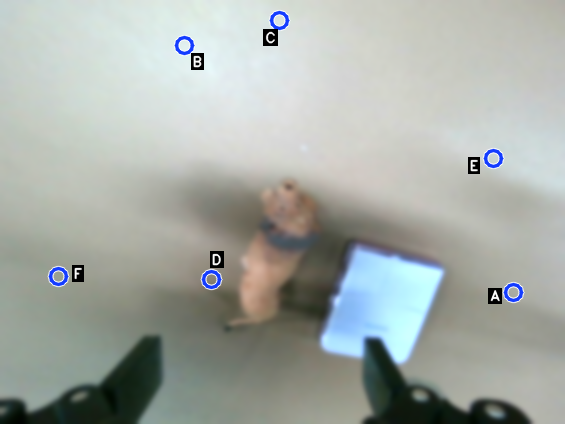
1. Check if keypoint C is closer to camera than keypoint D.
yes
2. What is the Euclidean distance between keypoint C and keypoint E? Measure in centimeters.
17.8 cm
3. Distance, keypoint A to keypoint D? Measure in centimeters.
24.2 cm
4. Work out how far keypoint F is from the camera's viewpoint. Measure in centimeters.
24.1 cm
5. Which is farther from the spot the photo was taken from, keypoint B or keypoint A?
keypoint A
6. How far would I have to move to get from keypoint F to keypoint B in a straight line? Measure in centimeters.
18.1 cm
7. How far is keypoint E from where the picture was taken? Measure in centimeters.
24.6 cm
